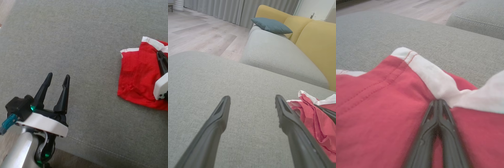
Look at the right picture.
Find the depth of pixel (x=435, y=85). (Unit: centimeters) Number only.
9.3
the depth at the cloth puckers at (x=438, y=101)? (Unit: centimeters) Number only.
8.7
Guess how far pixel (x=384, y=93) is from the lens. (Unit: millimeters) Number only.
89
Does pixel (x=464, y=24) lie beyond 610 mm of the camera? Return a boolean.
False
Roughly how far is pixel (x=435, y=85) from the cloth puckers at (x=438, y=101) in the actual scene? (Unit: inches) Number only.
0.5
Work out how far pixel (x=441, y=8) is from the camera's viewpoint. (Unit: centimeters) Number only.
153.4
